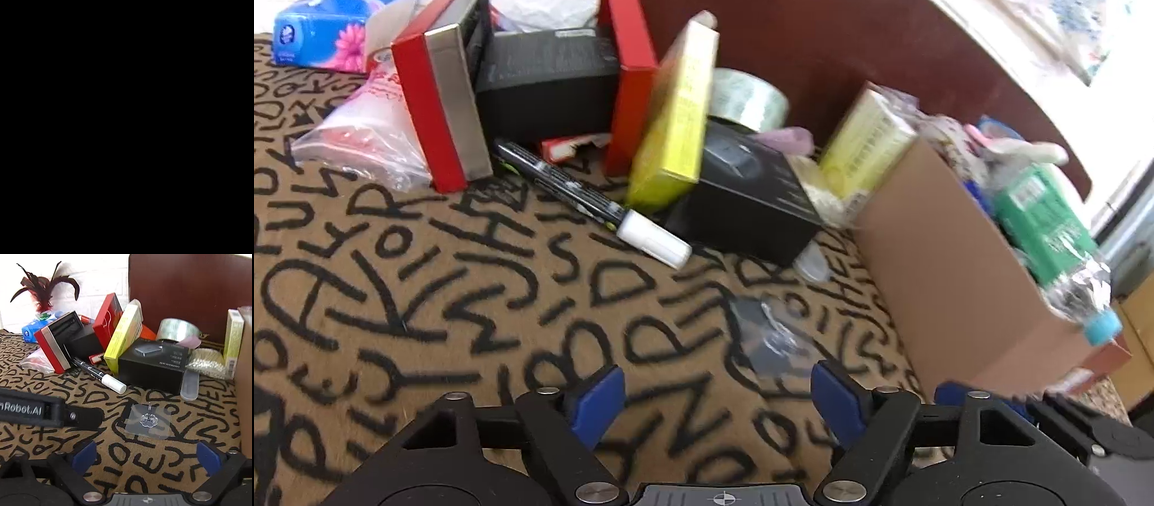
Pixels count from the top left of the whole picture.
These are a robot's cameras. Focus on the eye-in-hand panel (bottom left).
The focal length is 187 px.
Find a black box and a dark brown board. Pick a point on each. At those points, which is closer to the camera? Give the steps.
Black box: at (153, 366), depth: about 27.3 cm
Dark brown board: at (205, 286), depth: about 34.8 cm
Compare the depths: 27.3 < 34.8
Closer: black box
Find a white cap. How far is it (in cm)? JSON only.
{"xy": [114, 384], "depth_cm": 29.5}
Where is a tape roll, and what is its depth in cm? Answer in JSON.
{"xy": [178, 329], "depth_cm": 35.4}
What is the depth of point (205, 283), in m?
0.343
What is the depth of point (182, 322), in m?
0.351
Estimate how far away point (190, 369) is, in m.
0.326
